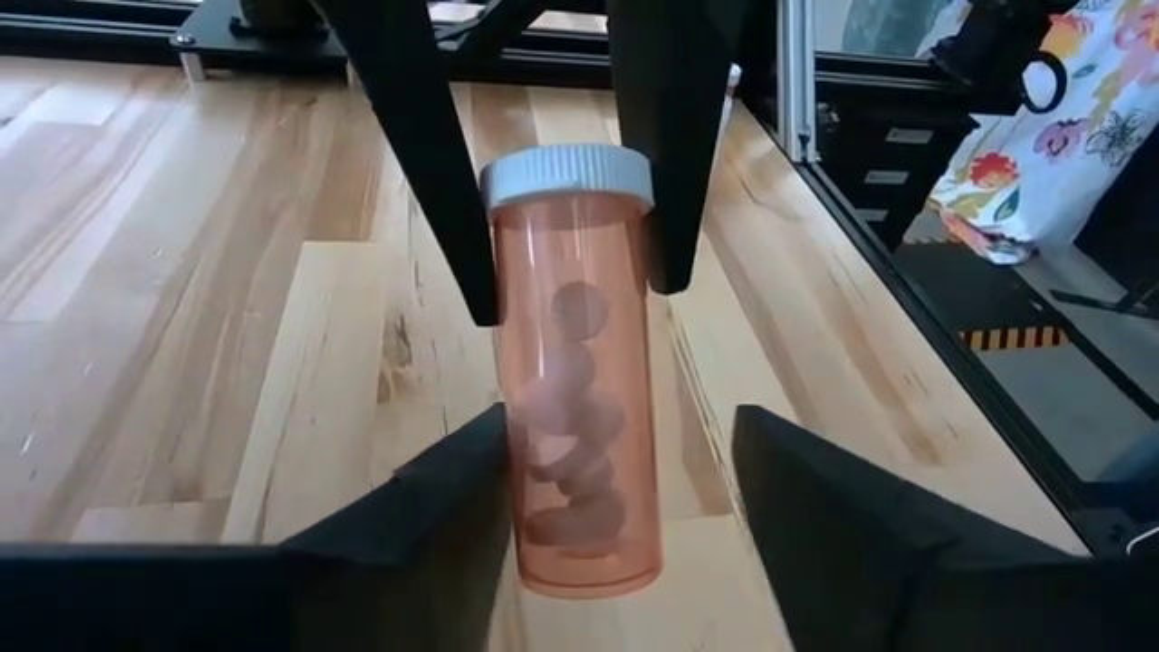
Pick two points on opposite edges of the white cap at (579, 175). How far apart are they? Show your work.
Real size ≈ 2.7 cm
Edges: (482, 177), (649, 175)
Apparent size = √((649 - 482)² + (177 - 175)²) = 167 px
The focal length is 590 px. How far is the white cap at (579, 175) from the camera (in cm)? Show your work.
Depth = focal length × real size / apparent size = 590 × 2.7 / 167 = 9.5 cm
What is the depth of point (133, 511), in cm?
19.0
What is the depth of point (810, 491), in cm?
7.7
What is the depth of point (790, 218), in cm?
37.0
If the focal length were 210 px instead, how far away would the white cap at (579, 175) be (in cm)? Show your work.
Depth = focal length × real size / apparent size = 210 × 2.7 / 167 = 3.4 cm
